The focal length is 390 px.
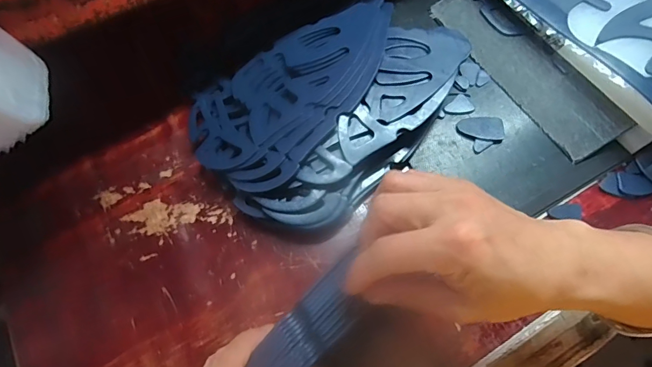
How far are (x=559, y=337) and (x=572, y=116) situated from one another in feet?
0.703

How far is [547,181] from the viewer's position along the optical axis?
1.203ft

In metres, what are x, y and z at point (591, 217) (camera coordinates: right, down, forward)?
(0.243, 0.030, 0.355)

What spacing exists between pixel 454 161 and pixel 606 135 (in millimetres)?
151

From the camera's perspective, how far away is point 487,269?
7.27 inches

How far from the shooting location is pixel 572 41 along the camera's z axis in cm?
37.5

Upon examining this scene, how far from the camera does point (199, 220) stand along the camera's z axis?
377mm

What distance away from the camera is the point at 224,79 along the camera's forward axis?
0.419m

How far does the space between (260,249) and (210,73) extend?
0.671 feet

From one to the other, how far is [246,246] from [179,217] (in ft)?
0.234

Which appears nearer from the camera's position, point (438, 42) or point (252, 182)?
point (252, 182)

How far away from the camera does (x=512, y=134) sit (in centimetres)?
38.8

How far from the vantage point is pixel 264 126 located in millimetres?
367

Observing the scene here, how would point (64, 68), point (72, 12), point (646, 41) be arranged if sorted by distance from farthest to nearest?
point (64, 68)
point (646, 41)
point (72, 12)

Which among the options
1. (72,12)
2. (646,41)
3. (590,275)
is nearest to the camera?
(590,275)

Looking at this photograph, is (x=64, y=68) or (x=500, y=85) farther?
(x=64, y=68)

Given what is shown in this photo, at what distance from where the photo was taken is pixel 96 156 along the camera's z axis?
41.3 cm

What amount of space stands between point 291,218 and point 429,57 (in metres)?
0.211

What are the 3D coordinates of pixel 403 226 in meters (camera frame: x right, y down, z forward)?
(0.040, 0.022, 0.204)

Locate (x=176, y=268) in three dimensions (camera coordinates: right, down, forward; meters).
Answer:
(-0.133, 0.075, 0.361)

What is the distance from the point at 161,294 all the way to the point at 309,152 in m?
0.177

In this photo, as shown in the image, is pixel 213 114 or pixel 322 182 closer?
pixel 322 182

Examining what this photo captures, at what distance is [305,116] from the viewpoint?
361 millimetres
